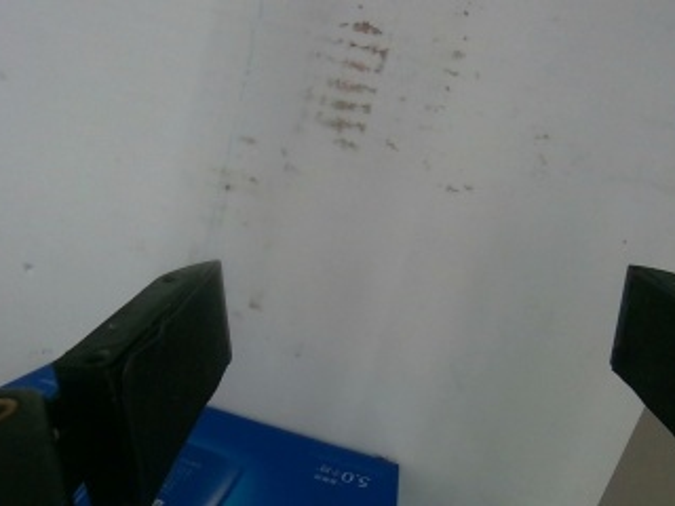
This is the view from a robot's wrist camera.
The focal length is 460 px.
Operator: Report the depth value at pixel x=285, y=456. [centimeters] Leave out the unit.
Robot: 28.4
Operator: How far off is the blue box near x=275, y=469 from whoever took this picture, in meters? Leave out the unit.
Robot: 0.271
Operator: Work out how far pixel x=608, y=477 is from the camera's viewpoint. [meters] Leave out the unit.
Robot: 0.287
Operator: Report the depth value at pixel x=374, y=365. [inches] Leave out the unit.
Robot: 11.7
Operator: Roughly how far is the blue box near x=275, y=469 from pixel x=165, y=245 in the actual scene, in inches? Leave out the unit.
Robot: 6.1
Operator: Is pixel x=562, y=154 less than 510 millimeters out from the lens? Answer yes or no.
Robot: Yes.
